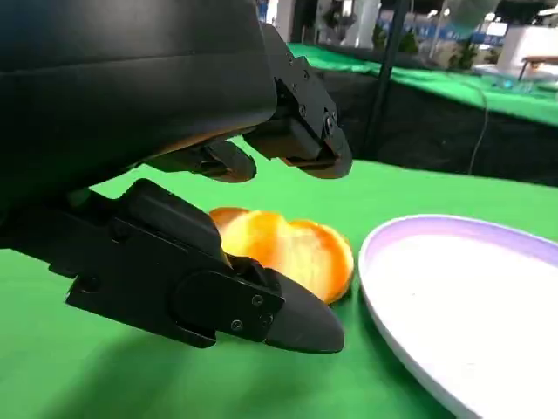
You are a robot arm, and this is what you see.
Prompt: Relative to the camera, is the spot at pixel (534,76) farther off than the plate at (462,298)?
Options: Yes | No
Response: Yes

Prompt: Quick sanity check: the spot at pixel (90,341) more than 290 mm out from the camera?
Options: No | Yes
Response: No

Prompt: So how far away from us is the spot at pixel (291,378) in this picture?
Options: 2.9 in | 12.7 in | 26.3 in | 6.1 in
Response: 6.1 in

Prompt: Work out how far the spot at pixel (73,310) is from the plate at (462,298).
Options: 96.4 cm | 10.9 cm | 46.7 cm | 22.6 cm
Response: 22.6 cm

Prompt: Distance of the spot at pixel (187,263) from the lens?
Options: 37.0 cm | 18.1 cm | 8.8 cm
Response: 8.8 cm

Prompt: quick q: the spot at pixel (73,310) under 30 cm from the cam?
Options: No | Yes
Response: Yes

